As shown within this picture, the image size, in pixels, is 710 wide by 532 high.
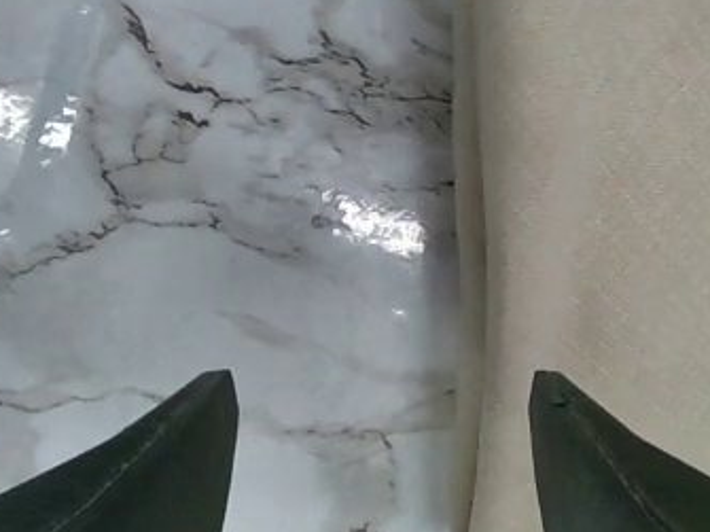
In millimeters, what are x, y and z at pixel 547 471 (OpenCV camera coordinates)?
(31, 33, 130)

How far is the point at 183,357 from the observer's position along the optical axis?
0.680 feet

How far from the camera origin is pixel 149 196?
18.9cm

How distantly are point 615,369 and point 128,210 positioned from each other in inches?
5.40

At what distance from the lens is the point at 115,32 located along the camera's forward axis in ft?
0.568

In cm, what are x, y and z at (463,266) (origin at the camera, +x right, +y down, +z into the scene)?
(2.6, 0.0, 20.0)

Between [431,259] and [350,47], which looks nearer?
[350,47]

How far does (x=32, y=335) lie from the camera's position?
0.199 metres

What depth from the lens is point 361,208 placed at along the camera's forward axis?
0.650 ft

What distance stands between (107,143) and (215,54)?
0.099 feet

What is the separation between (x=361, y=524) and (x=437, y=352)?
0.195 ft

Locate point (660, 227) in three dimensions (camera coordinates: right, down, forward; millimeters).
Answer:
(80, -10, 214)

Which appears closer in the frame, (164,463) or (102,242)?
(164,463)

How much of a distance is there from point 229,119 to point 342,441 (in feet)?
0.305

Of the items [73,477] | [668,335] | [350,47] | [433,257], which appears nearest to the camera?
[73,477]

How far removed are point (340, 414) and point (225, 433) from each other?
82 millimetres

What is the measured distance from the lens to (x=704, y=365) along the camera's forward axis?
236 mm

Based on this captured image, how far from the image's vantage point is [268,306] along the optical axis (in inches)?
8.07

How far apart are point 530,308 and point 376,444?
0.189 ft

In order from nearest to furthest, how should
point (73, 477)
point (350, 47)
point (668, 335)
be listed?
point (73, 477) < point (350, 47) < point (668, 335)

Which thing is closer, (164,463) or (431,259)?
(164,463)

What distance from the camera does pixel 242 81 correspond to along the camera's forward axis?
18.1 centimetres

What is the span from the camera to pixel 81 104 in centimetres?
17.8
